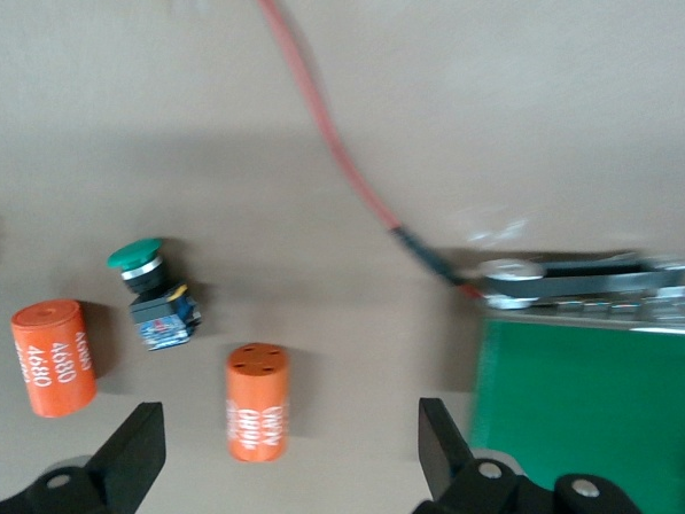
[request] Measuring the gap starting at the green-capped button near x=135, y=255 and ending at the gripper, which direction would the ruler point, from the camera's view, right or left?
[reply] Right.
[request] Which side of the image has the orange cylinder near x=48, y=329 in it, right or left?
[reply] Left.
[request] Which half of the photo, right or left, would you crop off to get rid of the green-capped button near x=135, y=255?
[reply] Left.
